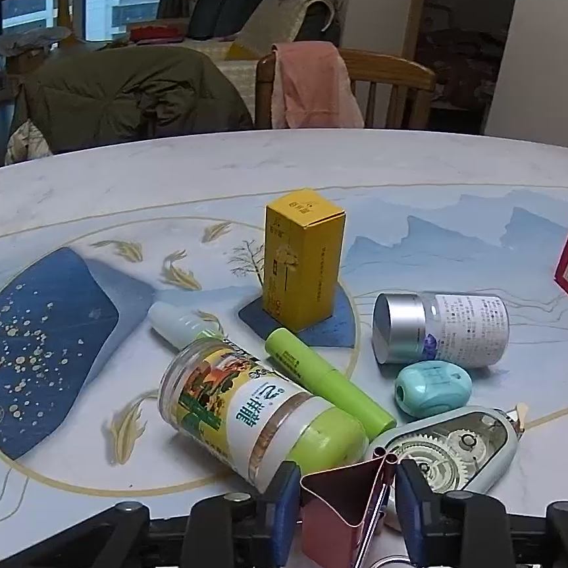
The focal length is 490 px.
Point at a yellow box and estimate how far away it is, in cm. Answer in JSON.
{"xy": [303, 224], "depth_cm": 24.3}
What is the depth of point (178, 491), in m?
0.202
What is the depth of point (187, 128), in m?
1.050
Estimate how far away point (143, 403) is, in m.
0.235
